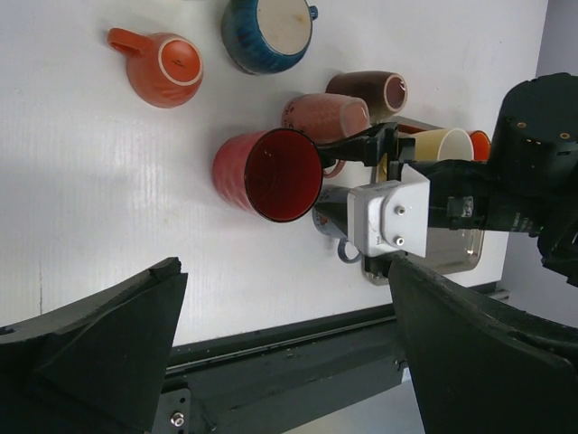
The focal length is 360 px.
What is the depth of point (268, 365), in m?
0.468
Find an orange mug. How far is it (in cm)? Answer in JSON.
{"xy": [163, 62], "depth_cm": 28.3}
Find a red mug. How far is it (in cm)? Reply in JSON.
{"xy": [267, 172], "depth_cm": 41.0}
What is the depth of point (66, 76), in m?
0.290
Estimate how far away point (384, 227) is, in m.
0.215
